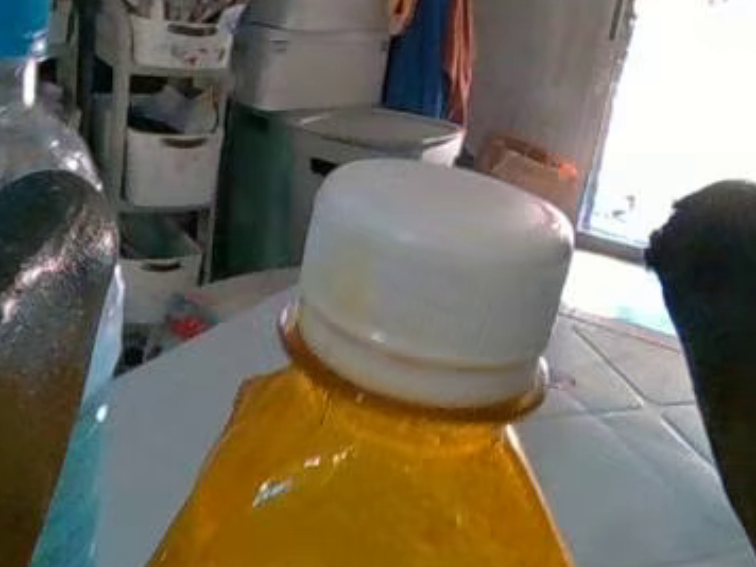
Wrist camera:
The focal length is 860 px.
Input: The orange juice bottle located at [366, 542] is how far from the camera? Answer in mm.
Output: 87 millimeters
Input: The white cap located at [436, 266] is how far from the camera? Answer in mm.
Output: 79 millimeters
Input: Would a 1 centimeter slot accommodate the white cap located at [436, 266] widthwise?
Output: No
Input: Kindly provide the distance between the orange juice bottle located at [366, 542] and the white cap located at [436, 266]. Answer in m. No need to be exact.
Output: 0.03 meters
